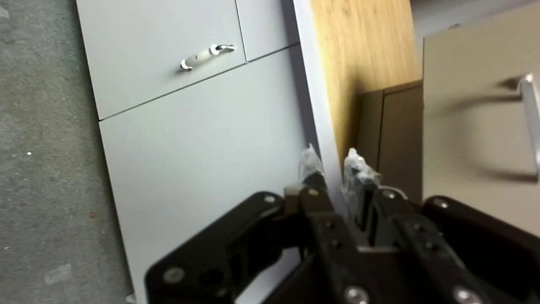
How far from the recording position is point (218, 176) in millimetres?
611

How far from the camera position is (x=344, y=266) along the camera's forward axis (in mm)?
77

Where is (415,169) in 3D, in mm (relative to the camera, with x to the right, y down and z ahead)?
(196, 25, 423)

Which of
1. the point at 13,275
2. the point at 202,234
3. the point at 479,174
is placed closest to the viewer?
the point at 202,234

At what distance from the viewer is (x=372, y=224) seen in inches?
5.04

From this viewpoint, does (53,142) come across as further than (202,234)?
Yes

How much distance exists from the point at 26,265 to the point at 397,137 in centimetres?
84.3

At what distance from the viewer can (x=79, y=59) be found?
2.759 ft

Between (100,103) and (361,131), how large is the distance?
663 millimetres

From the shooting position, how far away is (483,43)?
1.126ft

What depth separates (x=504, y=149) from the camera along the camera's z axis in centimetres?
28.8

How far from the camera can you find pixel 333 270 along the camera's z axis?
0.247ft

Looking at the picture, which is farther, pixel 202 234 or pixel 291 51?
pixel 291 51

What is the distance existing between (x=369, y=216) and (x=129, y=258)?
0.869 meters

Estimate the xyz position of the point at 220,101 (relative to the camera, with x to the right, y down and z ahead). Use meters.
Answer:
(-0.097, -0.094, 0.576)

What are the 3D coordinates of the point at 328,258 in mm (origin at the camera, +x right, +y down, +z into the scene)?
(15, 28, 81)

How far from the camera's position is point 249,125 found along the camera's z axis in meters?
0.546

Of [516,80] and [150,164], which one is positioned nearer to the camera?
[516,80]

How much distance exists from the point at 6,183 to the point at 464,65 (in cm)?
90.3

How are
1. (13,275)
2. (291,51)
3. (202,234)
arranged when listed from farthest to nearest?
1. (13,275)
2. (291,51)
3. (202,234)

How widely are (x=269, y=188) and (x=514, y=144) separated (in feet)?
1.149

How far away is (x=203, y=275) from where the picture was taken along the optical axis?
3.28 inches

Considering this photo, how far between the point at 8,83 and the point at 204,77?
50.1 centimetres
